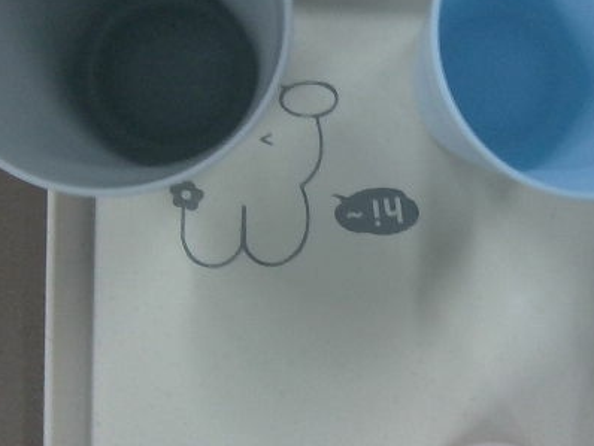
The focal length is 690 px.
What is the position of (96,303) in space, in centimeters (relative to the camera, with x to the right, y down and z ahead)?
(-6.5, 2.6, 23.2)

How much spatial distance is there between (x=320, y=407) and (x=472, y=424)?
5.3cm

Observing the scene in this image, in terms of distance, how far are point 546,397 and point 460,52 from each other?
122 millimetres

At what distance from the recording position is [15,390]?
0.767ft

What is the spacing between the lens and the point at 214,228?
0.759 feet

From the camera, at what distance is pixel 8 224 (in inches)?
9.09

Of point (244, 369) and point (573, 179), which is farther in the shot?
point (244, 369)

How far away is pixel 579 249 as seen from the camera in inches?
9.21

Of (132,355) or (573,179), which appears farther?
(132,355)

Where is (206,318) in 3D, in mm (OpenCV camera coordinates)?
(-29, 31, 233)

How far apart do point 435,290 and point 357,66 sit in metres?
0.080

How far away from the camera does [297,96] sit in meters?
0.229

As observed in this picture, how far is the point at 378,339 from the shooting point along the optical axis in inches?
9.23

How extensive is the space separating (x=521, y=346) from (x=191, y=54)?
0.148 meters

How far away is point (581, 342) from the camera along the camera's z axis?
0.774 ft

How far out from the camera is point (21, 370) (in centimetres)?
23.4

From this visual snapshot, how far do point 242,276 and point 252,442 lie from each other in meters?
0.055

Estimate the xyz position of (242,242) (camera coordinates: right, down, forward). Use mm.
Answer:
(-18, 6, 232)

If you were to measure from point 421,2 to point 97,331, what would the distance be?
152 mm

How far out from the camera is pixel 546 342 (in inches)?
9.28
